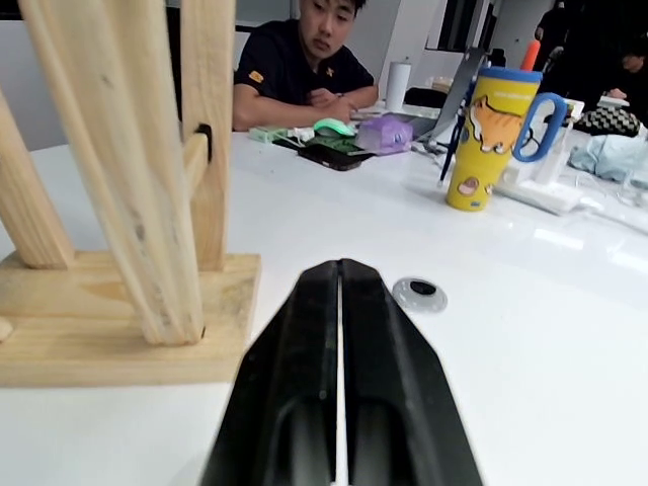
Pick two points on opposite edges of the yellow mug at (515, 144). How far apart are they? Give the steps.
Actual size ~ 13.5 cm
Edge pixels: (461, 131), (547, 152)
Size in pixels = sqrt((547 - 461)**2 + (152 - 131)**2) = 89 px
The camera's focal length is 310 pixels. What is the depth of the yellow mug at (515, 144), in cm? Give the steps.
Distance = focal length * actual size / size in pixels = 310 * 13.5 / 89 = 47.0 cm
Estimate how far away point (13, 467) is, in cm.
17.2
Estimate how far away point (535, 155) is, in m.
0.49
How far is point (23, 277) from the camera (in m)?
0.26
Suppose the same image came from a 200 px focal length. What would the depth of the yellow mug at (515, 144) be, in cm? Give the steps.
Distance = focal length * actual size / size in pixels = 200 * 13.5 / 89 = 30.3 cm
